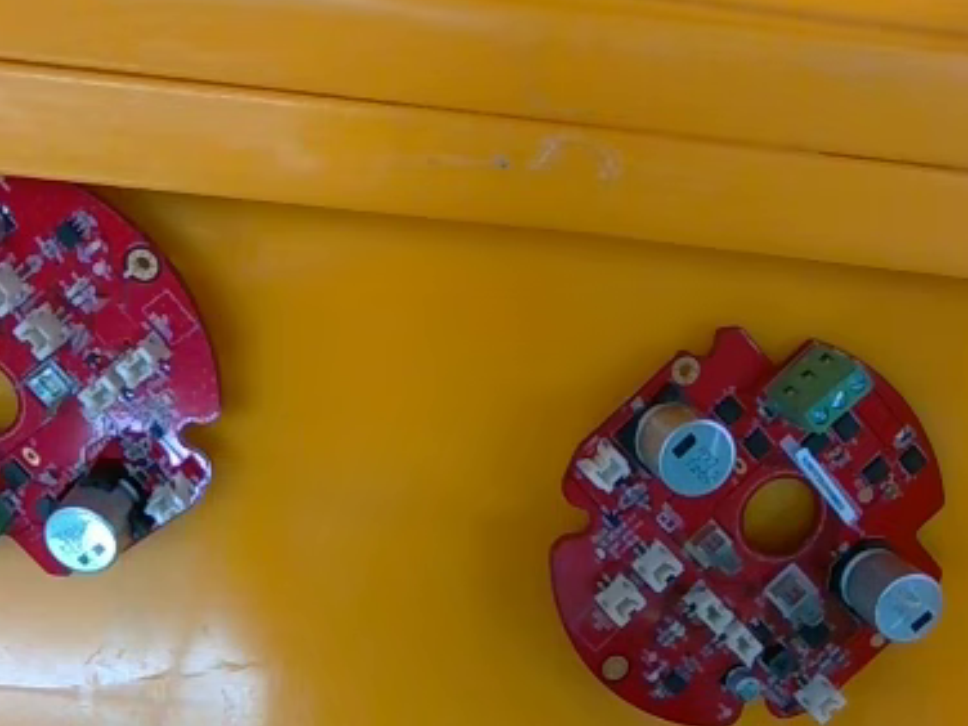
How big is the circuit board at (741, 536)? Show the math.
Actual size: about 9.0 cm
Opposite edges: (616, 693), (874, 372)
Size in pixels = sqrt((874 - 616)^2 + (693 - 372)^2) = 412 px
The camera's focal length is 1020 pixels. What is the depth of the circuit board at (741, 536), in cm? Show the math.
Distance from the camera = focal length * actual size / size in pixels = 1020 * 9.0 / 412 = 22.3 cm
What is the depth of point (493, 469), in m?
0.226
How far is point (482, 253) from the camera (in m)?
0.210
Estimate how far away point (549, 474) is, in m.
0.227
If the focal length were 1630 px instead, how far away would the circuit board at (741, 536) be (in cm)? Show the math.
Distance from the camera = focal length * actual size / size in pixels = 1630 * 9.0 / 412 = 35.6 cm
